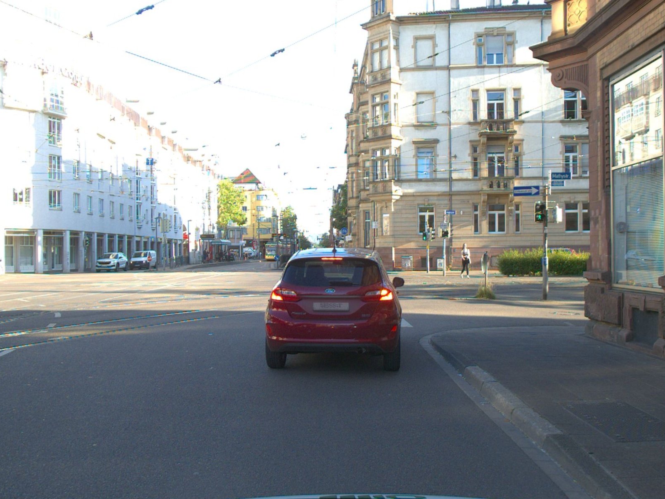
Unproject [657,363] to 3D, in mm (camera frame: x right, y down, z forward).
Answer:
(3905, 1303, 8045)

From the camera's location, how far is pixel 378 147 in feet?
164

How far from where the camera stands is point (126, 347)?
10.4m

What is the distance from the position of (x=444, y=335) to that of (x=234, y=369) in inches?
167

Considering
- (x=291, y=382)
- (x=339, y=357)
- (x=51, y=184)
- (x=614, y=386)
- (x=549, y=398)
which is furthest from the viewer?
(x=51, y=184)

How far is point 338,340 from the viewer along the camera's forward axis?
760 cm

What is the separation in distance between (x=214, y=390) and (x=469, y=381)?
2898 millimetres

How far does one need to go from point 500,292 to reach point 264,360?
14.4 meters

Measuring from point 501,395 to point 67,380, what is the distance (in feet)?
15.9

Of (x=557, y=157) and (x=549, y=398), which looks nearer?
(x=549, y=398)

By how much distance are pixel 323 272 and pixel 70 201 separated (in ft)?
180

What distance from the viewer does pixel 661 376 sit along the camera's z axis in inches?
284

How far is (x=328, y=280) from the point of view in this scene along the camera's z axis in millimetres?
7747

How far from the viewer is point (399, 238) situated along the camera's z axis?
49.6m

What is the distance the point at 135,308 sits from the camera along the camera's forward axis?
17.8 meters

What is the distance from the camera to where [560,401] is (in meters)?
6.28

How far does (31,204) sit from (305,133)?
79.5ft

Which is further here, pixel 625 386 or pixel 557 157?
pixel 557 157

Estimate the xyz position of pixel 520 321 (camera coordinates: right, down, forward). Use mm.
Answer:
(4108, 1492, 14605)

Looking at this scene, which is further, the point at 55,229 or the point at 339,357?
the point at 55,229

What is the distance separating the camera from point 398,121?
49.5 meters

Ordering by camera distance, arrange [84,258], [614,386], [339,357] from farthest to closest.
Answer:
[84,258]
[339,357]
[614,386]

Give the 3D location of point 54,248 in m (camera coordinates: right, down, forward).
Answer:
(-25.38, -0.07, 61.51)
